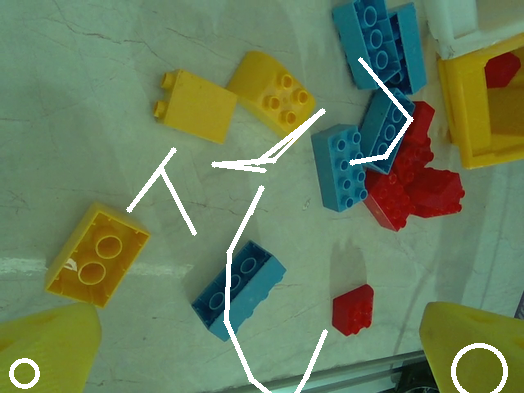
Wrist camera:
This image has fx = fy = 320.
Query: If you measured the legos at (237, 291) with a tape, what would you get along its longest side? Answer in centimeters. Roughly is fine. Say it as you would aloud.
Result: Six centimetres.
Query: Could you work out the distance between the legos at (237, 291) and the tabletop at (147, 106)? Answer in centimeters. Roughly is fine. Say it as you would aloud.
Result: Thirteen centimetres.
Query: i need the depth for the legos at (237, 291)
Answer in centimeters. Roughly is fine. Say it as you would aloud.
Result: Twenty-one centimetres.
